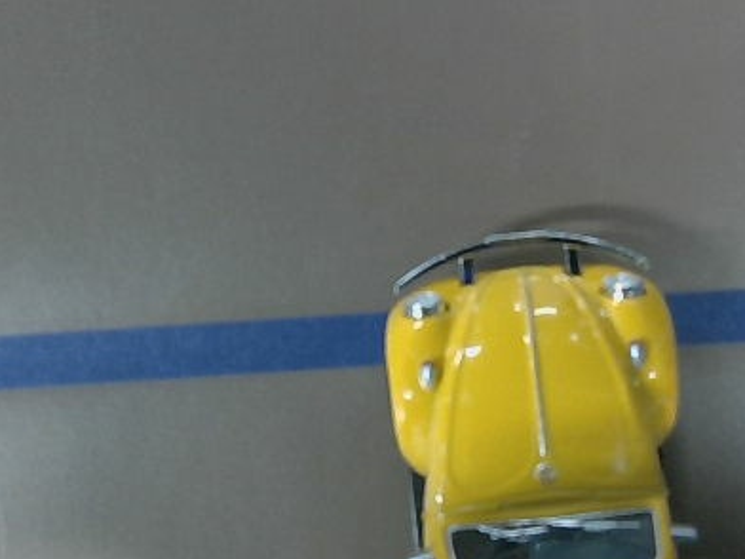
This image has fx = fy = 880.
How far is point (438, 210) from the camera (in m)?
0.17
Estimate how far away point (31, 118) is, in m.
0.16
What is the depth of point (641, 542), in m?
0.13
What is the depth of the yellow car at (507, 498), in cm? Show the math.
Real size ~ 3.6 cm
Endpoints: (422, 503), (665, 490)
Apparent size = sqrt((665 - 422)**2 + (503 - 490)**2) = 243 px
Depth = focal length * real size / apparent size = 880 * 3.6 / 243 = 13.0 cm
